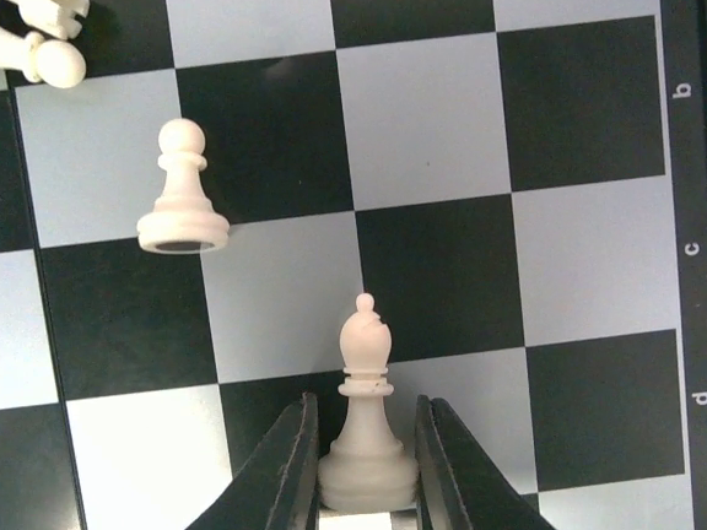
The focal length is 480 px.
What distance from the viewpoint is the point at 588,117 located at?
0.094 m

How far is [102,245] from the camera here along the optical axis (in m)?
0.094

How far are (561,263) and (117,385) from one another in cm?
9.3

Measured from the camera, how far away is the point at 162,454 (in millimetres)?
98

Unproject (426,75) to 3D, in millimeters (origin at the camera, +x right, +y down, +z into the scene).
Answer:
(14, -37, 93)

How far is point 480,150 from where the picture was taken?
94 mm

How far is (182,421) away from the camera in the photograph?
0.321ft

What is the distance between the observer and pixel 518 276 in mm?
97

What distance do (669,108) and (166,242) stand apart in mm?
102

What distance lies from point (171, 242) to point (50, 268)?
0.027 meters

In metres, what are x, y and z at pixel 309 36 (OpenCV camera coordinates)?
(-0.008, -0.044, 0.092)

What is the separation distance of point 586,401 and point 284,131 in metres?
0.082

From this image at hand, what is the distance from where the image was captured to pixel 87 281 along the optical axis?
3.74 inches

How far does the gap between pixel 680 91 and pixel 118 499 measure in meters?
0.141

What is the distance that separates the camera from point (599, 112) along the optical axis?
3.71 inches

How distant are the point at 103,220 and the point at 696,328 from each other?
0.401 feet

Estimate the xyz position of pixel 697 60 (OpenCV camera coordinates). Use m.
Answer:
(0.068, -0.041, 0.094)

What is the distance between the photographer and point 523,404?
0.099 meters
